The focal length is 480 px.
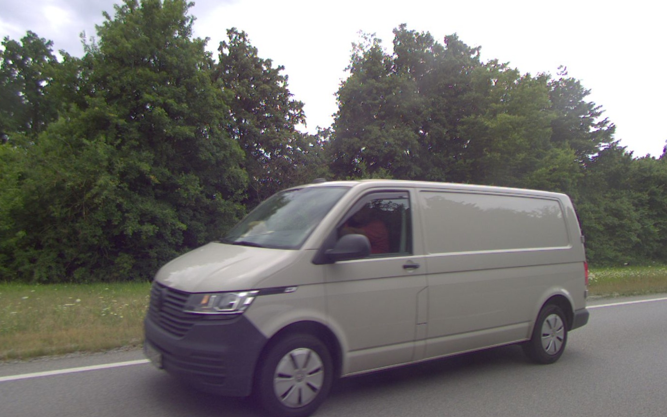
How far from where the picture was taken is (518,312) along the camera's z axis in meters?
5.26

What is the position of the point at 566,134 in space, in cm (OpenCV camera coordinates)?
(1447, -441, 3146)

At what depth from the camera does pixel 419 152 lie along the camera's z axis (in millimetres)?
27203

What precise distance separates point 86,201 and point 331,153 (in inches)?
595

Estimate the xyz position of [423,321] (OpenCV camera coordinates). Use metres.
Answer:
(0.83, 1.01, 4.50)

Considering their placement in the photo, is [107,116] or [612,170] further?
[612,170]

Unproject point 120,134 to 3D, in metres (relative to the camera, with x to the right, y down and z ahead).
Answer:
(-8.09, -2.70, 17.45)

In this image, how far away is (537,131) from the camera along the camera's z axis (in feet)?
91.2

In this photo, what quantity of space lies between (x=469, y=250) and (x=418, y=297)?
0.69 metres

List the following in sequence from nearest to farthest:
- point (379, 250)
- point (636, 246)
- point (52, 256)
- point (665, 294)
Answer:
point (379, 250) < point (665, 294) < point (52, 256) < point (636, 246)

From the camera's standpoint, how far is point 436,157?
27124mm

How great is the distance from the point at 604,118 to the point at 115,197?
29710mm

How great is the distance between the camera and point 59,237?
48.9ft

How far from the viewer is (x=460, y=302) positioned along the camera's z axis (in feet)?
15.5

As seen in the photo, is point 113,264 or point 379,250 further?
point 113,264

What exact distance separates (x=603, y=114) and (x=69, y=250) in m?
31.7

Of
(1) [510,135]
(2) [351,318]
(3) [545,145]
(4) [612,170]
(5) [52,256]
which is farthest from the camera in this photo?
(4) [612,170]

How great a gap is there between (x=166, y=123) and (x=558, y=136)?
2503 centimetres

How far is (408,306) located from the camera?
430 cm

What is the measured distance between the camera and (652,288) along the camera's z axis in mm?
13217

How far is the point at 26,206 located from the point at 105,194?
7.98ft

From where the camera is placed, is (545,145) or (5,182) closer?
(5,182)

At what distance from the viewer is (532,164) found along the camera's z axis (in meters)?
26.5
